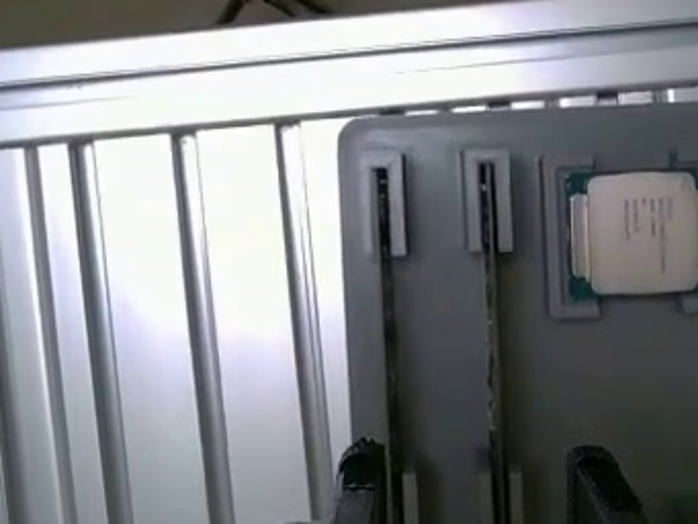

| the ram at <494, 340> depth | 0.286 m |
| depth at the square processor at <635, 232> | 0.272 m |
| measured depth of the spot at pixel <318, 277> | 0.305 m |
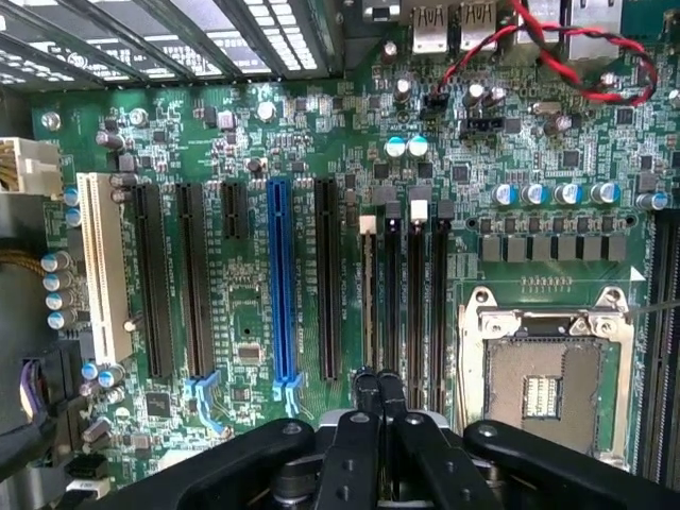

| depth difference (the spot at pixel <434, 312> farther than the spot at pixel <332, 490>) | 0.111 m |
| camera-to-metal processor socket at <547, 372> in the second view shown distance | 0.186 m |
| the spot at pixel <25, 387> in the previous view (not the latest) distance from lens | 0.317 m |
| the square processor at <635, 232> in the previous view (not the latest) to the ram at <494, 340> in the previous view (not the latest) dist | 0.062 m |
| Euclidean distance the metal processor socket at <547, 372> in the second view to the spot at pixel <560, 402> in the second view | 0.016 m |
